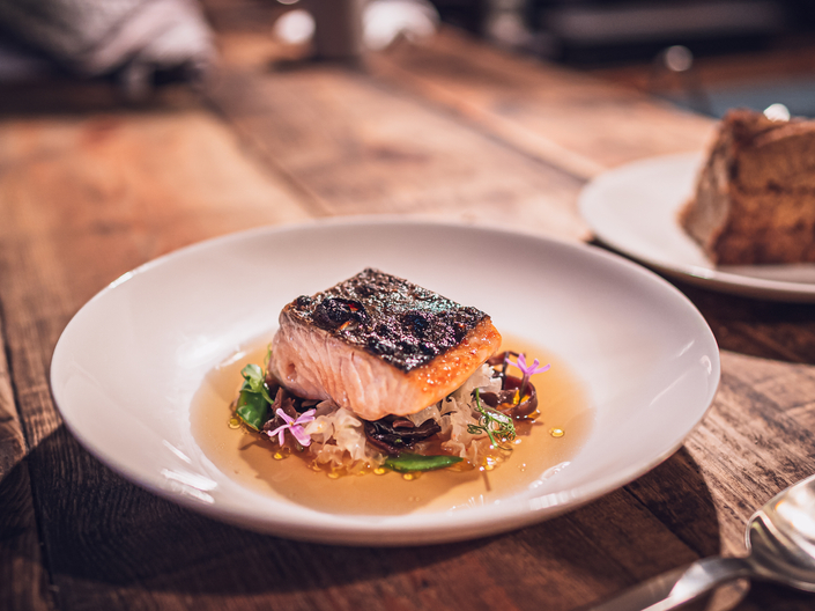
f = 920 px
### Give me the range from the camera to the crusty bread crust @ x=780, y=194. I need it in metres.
Somewhere near 0.446 metres.

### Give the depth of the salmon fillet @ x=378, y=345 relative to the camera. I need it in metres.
I'd say 0.320 metres.

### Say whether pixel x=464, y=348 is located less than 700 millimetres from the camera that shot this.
yes

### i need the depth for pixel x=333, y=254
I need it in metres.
About 0.415 metres from the camera.

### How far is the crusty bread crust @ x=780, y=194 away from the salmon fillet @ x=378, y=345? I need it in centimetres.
~24.3 centimetres

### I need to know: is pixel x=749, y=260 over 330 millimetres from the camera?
yes

